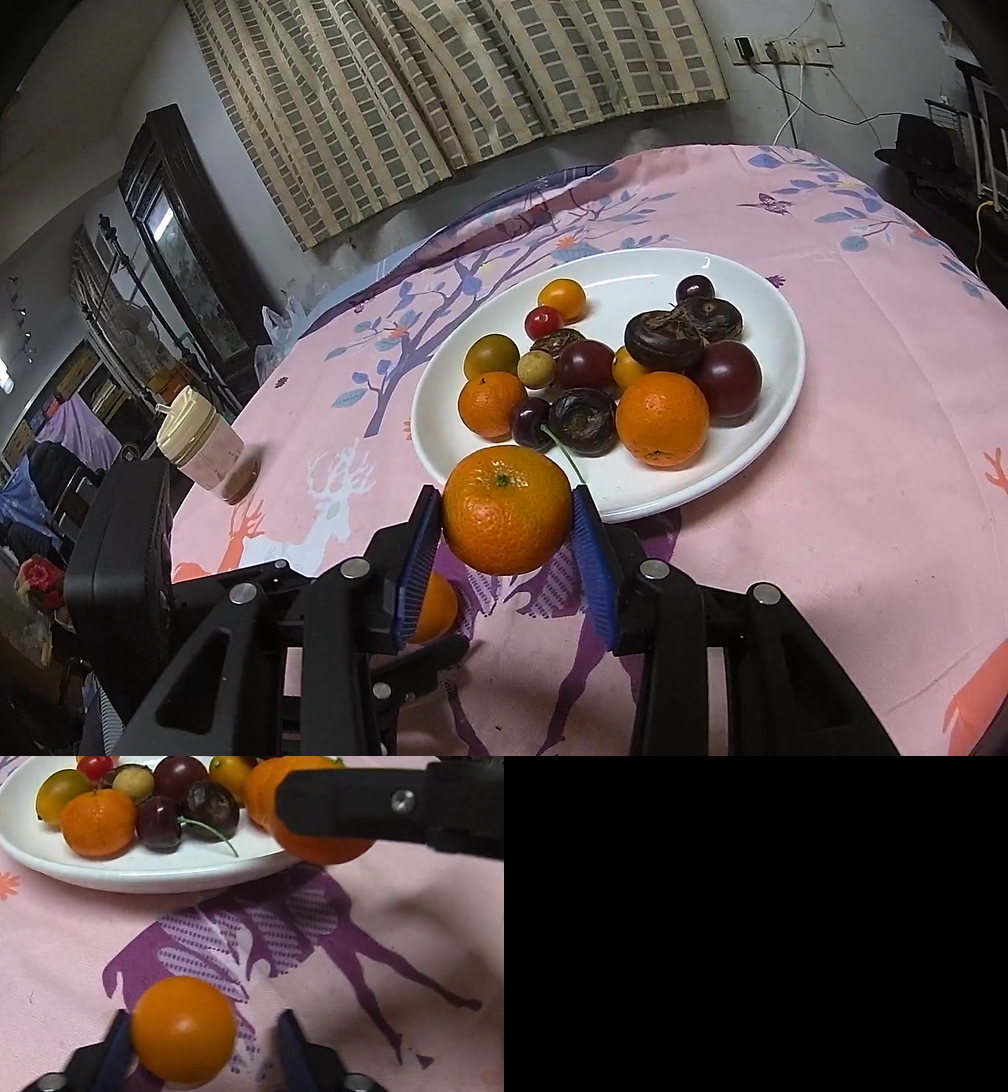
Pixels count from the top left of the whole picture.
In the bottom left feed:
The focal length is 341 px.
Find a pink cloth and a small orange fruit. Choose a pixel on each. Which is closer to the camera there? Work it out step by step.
Pink cloth: at (32, 958), depth ≈ 15.2 cm
Small orange fruit: at (182, 1029), depth ≈ 10.4 cm
Compare the depths: 10.4 < 15.2
Closer to the camera: small orange fruit
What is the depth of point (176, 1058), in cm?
10.2
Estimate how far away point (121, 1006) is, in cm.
14.1
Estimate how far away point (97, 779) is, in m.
0.227
